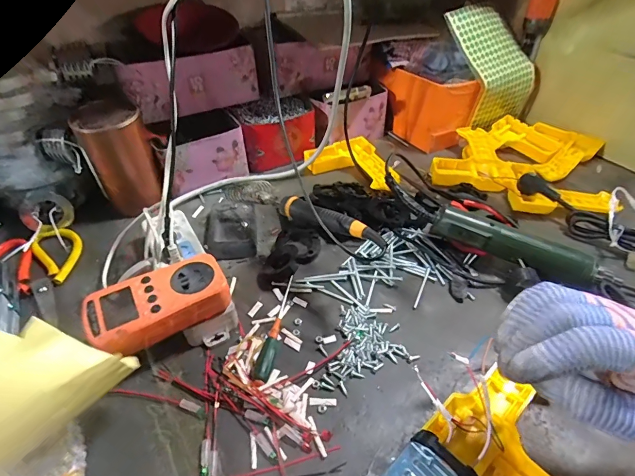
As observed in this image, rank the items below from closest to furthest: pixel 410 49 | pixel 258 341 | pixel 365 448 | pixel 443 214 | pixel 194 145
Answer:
pixel 365 448, pixel 258 341, pixel 443 214, pixel 194 145, pixel 410 49

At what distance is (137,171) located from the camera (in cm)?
53.7

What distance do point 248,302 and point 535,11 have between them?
2.435ft

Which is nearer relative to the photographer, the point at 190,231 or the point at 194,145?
the point at 190,231

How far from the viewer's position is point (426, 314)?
1.420 feet

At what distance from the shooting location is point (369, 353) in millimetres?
390

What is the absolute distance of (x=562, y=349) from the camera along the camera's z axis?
0.694 ft

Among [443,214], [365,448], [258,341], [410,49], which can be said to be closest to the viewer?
[365,448]

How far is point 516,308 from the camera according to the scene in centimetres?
25.6

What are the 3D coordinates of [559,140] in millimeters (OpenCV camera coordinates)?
(435, -176, 692)

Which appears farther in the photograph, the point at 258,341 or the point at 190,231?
the point at 190,231

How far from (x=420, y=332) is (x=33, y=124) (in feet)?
1.794

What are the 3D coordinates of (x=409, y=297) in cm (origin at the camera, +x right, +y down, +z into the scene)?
(10.6, 7.0, 44.8)

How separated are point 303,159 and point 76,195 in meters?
0.351

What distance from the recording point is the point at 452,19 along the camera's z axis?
0.654m

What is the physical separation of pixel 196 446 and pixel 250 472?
5.3cm

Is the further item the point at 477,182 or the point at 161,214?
the point at 477,182

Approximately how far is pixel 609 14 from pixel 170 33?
2.250ft

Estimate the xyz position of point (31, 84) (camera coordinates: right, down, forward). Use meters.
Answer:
(-0.355, -0.190, 0.478)

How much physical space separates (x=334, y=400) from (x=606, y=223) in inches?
17.49

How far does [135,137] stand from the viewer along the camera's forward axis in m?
0.517

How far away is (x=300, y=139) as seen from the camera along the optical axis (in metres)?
0.651

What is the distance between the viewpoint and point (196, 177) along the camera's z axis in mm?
579
